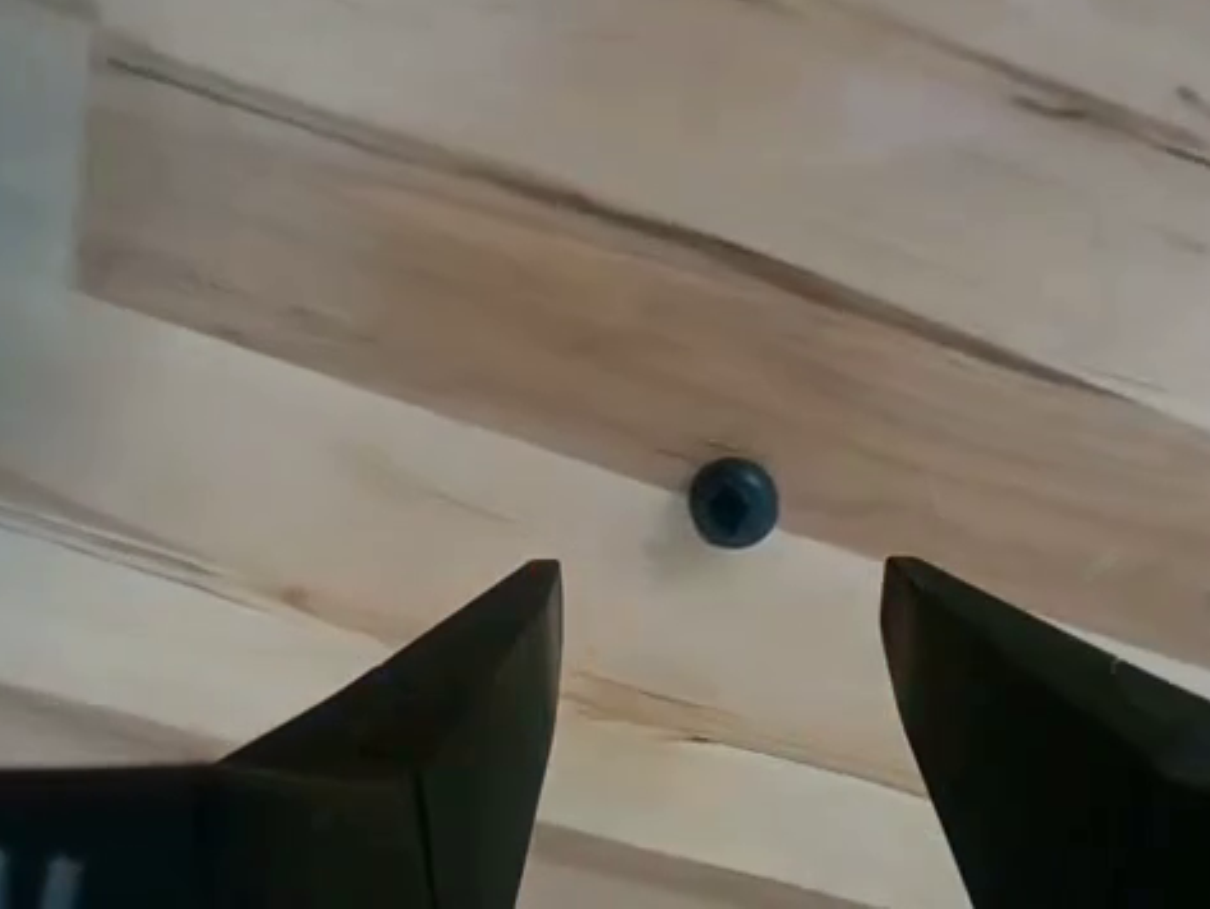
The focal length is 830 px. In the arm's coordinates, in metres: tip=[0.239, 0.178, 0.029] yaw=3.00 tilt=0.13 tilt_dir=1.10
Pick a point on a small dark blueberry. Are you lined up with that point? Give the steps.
Small dark blueberry: pixel (733, 501)
Going straight down, the gripper lands at: (724, 458)
Error right in the picture ≈ 0.002 m
Error up in the picture ≈ -0.007 m
Picture right, in the arm's axes = (cos(yaw), sin(yaw)) = (cos(3.00), sin(3.00)) = (-0.990, 0.141)
Picture up, in the arm's axes = (-sin(yaw), cos(yaw)) = (-0.141, -0.990)
Move = error right × picture right + error up × picture up = 0.002 × (-0.990, 0.141) + (-0.007) × (-0.141, -0.990) = (-0.001, 0.007) m
New position = tip + move = (0.239, 0.178) + (-0.001, 0.007) = (0.238, 0.185) m
Length of the move = √((-0.001)² + 0.007²) = 0.007 m
Lined up (within 0.02 m)? 0.007 < 0.02, so yes
